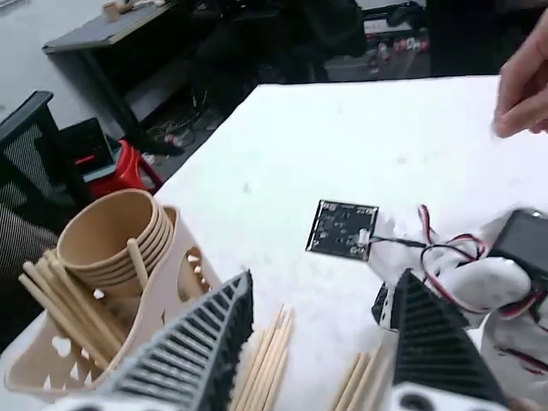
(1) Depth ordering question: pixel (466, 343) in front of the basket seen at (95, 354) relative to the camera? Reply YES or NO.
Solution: YES
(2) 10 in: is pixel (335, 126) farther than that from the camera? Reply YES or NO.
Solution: YES
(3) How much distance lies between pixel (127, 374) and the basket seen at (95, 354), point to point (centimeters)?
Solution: approximately 20.8 cm
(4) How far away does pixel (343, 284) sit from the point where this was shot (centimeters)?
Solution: approximately 37.8 cm
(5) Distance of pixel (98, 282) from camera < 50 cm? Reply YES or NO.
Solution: YES
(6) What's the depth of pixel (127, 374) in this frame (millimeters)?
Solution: approximately 86 mm
